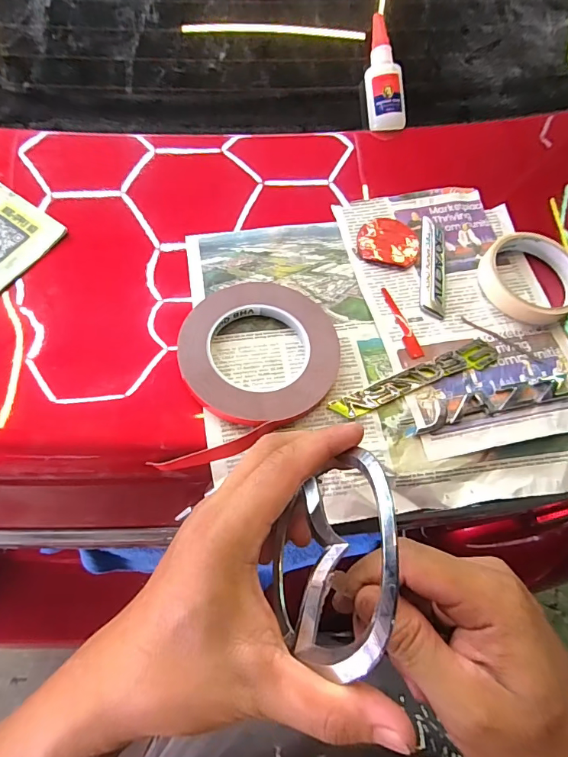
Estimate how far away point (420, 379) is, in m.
0.345
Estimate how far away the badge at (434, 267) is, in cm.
39.8
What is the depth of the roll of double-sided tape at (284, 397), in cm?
34.8
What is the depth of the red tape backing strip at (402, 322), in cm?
37.5
